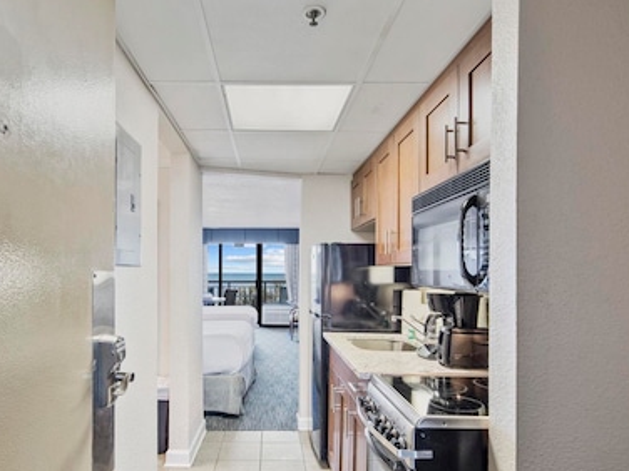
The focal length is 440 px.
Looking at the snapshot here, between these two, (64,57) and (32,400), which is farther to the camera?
(64,57)

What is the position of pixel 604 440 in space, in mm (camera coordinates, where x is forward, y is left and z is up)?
(1106, -684, -497)

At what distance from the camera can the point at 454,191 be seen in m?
1.71

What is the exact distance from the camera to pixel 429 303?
260 cm

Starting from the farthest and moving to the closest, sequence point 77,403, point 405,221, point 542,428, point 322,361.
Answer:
1. point 322,361
2. point 405,221
3. point 542,428
4. point 77,403

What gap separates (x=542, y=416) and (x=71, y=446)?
3.50 ft

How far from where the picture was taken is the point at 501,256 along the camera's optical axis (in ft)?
3.92

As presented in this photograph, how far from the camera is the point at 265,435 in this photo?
348 cm

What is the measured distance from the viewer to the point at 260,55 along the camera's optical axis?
173cm

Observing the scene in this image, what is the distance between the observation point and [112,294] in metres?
1.01

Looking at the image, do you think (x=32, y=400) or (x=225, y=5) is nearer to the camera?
(x=32, y=400)

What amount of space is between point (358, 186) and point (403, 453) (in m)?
2.47

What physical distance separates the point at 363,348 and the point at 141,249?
61.7 inches

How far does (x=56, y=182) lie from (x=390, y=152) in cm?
214

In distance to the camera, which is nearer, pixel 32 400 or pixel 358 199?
pixel 32 400

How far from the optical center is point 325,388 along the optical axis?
9.79 ft

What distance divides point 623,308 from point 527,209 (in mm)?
327

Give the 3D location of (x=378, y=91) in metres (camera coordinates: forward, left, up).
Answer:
(2.11, -0.27, 0.64)

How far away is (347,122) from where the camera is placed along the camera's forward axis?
2.53 metres

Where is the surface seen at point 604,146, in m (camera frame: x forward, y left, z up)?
(1.18, -0.68, 0.21)

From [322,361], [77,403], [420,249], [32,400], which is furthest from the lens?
[322,361]

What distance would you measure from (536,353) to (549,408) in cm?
14

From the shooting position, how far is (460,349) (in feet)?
6.52
